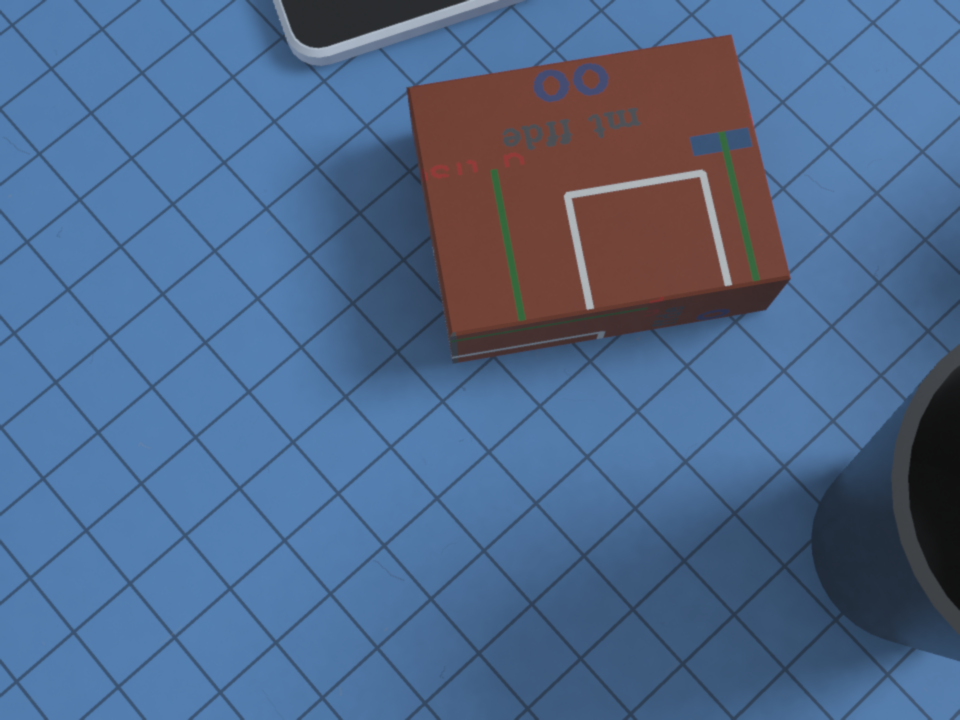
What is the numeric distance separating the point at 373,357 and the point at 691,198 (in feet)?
0.31

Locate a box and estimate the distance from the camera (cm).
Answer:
(595,198), 32.1 cm

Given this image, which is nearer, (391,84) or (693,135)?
(693,135)

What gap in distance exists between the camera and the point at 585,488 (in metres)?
0.33

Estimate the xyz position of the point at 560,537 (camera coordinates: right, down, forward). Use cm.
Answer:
(2.1, 4.6, 33.1)

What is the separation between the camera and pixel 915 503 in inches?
12.95

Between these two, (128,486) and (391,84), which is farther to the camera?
(391,84)

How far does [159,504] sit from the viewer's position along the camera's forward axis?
13.13 inches

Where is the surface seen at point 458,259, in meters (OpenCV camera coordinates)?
(-0.005, -0.025, 0.317)

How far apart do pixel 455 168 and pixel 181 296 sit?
0.08 m

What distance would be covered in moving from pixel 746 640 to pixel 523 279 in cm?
10.8

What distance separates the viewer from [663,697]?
32.2 centimetres

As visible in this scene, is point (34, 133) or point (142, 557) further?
point (34, 133)

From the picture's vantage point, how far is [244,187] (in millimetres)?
354

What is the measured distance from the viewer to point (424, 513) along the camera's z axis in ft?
1.09

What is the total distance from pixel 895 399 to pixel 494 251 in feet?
0.38

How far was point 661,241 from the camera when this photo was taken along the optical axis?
0.32m

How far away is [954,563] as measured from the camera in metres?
0.33
